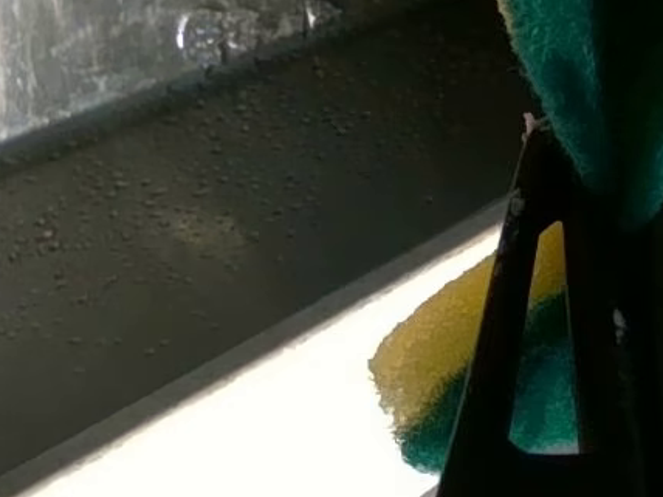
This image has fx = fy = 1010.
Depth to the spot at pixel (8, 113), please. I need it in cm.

47.0 cm.

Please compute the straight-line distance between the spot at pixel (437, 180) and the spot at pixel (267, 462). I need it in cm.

13.5 cm.

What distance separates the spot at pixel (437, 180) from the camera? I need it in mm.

420 mm.

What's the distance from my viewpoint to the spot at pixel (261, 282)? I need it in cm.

37.9 cm.

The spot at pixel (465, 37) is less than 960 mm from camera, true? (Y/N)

Y.

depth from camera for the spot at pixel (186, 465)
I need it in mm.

338 mm.

